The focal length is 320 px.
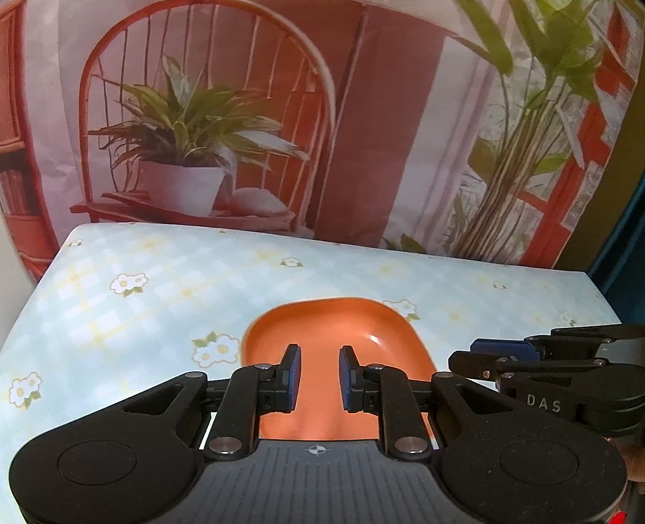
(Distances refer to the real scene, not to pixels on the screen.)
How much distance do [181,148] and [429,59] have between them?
0.362 metres

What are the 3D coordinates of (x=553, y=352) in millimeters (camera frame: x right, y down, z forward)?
(161, 61, 170)

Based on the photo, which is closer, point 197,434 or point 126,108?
point 197,434

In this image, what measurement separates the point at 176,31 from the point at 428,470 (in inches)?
18.53

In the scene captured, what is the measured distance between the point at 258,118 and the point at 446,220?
0.332m

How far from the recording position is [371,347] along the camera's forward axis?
26.8cm

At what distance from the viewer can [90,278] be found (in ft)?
0.972

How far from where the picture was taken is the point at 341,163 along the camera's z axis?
43.7cm

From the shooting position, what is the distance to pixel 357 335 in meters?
0.277

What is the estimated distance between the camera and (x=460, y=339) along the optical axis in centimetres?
32.9

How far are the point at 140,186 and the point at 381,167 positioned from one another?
1.232 feet

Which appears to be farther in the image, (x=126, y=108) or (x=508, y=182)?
(x=508, y=182)

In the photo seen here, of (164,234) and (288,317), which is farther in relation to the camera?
(164,234)

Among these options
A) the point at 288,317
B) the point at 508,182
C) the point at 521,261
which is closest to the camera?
the point at 288,317

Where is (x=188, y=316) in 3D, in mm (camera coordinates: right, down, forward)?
(-131, 52, 288)

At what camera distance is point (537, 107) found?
0.353 m

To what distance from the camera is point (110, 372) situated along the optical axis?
220 millimetres

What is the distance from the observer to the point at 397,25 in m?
0.305

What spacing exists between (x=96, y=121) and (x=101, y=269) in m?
0.248

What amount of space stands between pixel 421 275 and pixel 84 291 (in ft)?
1.371

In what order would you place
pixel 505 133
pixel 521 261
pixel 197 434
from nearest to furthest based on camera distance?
pixel 197 434 < pixel 505 133 < pixel 521 261

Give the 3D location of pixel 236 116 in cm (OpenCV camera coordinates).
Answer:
(-11.5, -19.7, 38.4)

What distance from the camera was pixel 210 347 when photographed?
0.266m
